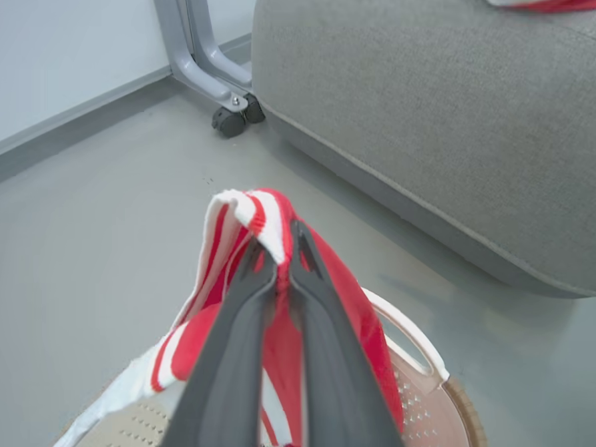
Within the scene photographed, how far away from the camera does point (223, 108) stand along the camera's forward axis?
0.600 metres

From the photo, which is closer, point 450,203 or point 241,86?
point 450,203

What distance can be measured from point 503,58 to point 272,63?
0.280m

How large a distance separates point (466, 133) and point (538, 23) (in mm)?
100

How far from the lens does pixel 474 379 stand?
0.404 m

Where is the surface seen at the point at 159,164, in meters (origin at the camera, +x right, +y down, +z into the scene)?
(-0.251, -0.107, 0.572)

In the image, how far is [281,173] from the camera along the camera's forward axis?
1.907 feet

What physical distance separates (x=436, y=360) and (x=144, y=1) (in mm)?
670

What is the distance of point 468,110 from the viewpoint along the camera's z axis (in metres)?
0.312

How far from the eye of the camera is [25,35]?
0.423 m

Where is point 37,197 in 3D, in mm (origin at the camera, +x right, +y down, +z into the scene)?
(-438, -43, 510)

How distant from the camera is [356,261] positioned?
0.488 m

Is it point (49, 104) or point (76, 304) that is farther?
point (49, 104)

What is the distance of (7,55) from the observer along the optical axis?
16.50 inches

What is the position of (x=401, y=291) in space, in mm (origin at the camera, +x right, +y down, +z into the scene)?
(142, 93, 466)

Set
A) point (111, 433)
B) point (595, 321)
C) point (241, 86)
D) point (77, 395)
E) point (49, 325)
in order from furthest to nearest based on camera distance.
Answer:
point (241, 86) > point (595, 321) > point (49, 325) > point (77, 395) > point (111, 433)

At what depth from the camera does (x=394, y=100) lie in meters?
0.353

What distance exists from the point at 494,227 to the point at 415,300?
0.148 m

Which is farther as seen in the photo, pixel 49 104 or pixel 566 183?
pixel 49 104

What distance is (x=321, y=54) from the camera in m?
0.383

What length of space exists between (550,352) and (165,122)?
72.5 cm

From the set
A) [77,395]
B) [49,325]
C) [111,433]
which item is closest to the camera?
[111,433]

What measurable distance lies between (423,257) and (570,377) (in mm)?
218
